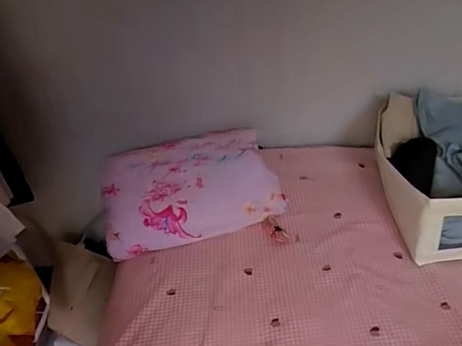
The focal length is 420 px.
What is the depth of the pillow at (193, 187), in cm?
98.1
